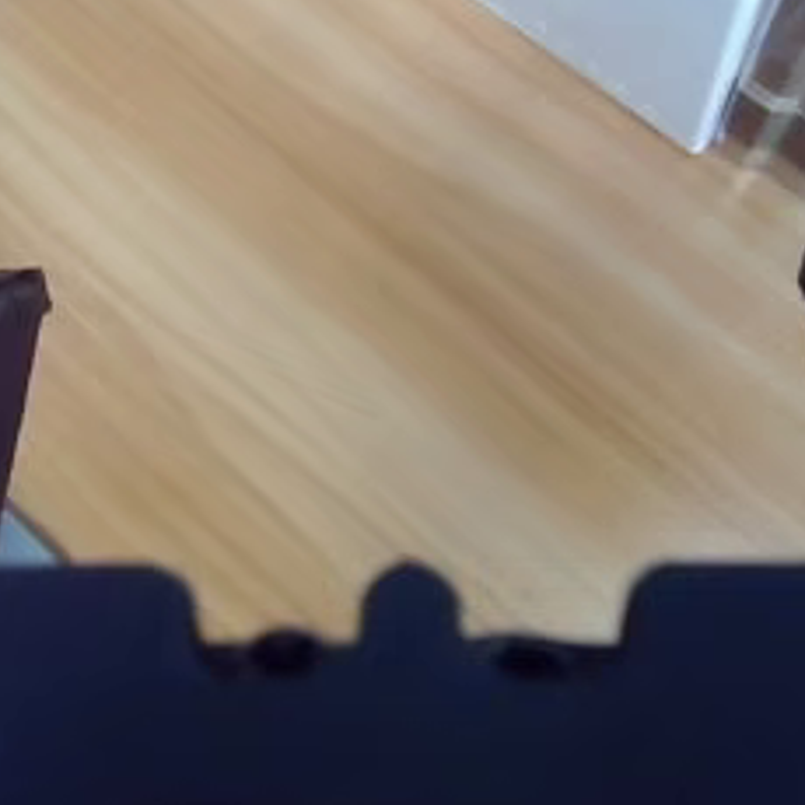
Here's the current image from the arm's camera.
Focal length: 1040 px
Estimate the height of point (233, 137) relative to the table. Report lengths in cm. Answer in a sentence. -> It's 0.0cm up.
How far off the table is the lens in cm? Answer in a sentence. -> The camera is at 38.0cm.
